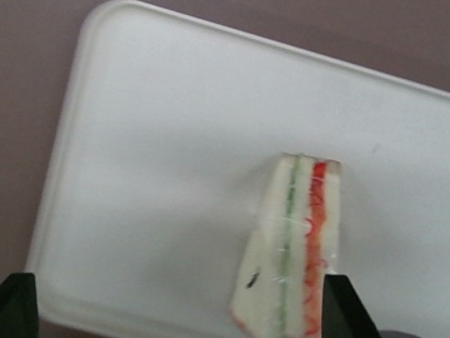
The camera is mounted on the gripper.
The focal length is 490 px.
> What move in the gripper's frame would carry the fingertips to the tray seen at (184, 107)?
0.014 m to the left, then 0.031 m up, then 0.220 m forward
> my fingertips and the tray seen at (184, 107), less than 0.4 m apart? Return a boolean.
true
